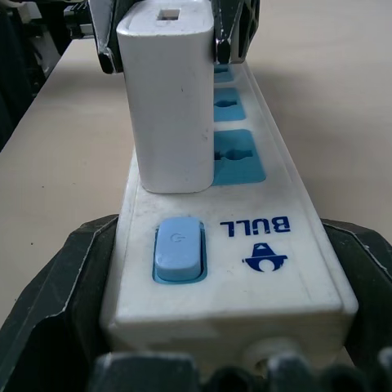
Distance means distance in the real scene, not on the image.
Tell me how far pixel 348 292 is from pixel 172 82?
61mm

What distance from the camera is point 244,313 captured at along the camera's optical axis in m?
0.067

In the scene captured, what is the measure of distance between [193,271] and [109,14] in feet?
0.212

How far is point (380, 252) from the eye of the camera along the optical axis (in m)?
0.067

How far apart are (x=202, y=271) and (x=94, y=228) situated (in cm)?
2.8

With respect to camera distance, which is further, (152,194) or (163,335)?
(152,194)

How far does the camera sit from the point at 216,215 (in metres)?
0.087

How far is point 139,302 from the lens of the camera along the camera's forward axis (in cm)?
6.8

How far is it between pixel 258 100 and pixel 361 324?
98 millimetres

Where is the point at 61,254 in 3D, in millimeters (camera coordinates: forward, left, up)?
(68, 29, -13)

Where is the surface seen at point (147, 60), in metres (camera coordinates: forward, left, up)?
(0.072, 0.011, 0.030)

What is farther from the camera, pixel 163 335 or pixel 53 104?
pixel 53 104

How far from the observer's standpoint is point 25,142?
0.625ft

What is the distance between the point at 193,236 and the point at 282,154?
0.151 ft

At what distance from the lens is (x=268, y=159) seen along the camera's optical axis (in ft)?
0.339

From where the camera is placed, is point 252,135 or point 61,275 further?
point 252,135

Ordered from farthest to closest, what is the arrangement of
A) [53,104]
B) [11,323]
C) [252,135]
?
1. [53,104]
2. [252,135]
3. [11,323]

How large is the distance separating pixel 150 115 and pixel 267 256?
4.5 centimetres

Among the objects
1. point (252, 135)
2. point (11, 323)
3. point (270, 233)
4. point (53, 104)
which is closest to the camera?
point (11, 323)

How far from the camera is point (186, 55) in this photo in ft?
0.236

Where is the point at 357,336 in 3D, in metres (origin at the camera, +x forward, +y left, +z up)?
(0.068, -0.034, -0.030)

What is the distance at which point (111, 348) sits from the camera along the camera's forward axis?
69 millimetres

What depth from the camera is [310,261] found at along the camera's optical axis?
0.074 m
